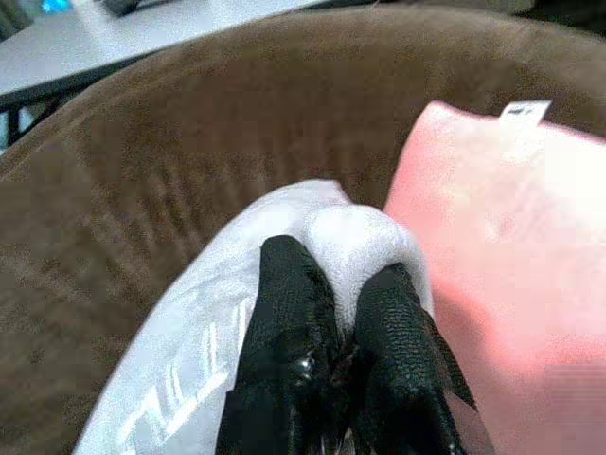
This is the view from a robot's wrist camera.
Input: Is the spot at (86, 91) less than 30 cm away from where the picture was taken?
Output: no
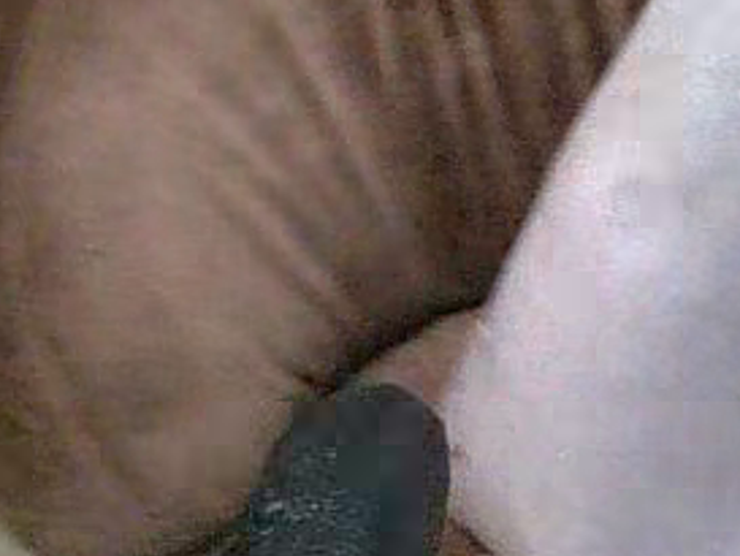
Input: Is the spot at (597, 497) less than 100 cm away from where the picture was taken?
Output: yes
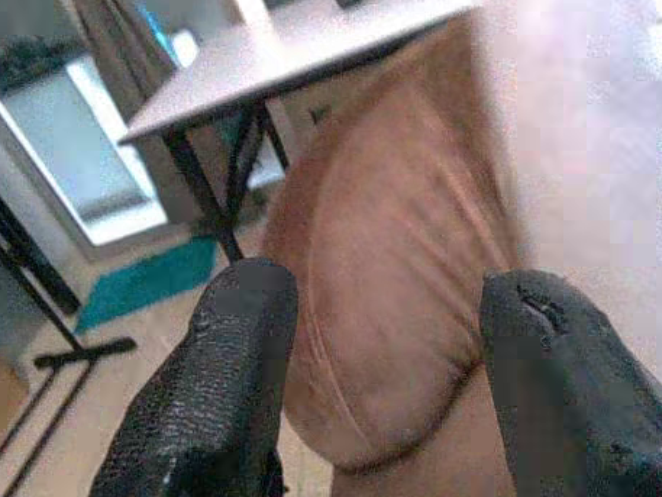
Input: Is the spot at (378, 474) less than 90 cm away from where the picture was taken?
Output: yes
